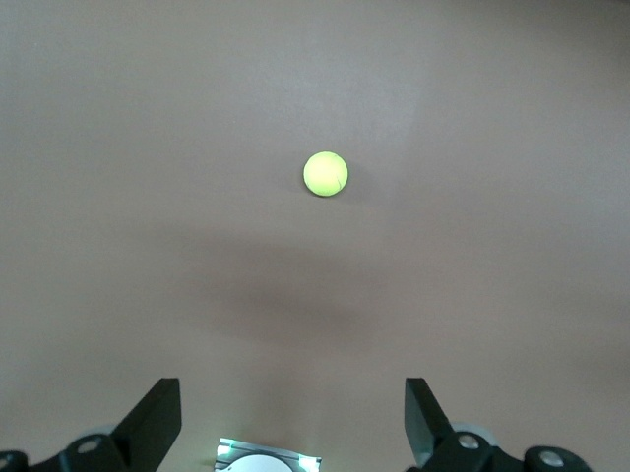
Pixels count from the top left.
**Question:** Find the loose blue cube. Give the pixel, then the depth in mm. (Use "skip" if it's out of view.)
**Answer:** skip

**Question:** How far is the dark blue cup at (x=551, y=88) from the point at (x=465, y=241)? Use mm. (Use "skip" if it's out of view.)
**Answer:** skip

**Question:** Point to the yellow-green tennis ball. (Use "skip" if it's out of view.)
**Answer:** (x=326, y=175)

